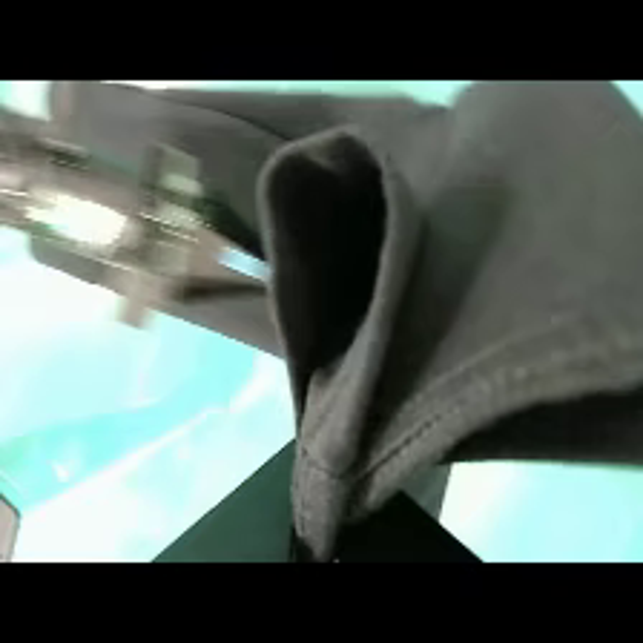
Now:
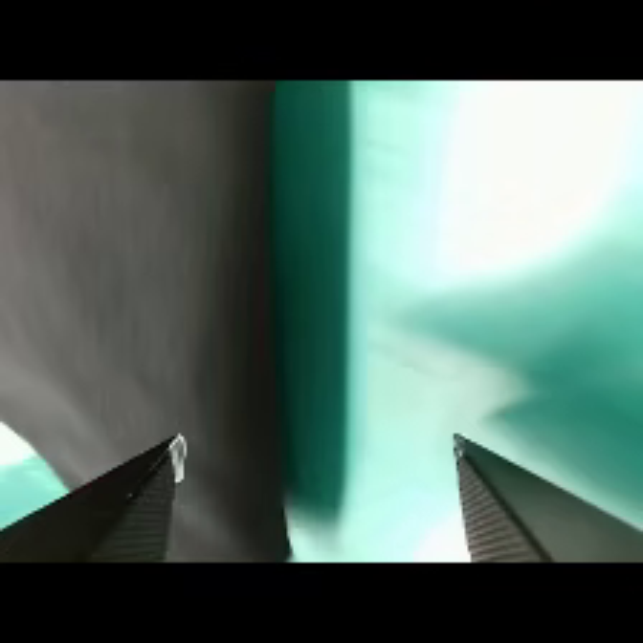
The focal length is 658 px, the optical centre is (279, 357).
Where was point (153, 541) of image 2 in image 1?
on the gripper
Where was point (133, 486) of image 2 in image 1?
on the gripper
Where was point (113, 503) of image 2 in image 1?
on the gripper
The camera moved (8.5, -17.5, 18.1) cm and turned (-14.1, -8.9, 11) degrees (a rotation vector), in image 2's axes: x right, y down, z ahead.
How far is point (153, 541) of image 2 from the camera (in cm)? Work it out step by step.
Match in image 1: it moves with the camera, so can't triangulate
Depth: about 14.7 cm
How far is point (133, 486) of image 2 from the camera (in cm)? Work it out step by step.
Match in image 1: it moves with the camera, so can't triangulate
Depth: about 13.5 cm
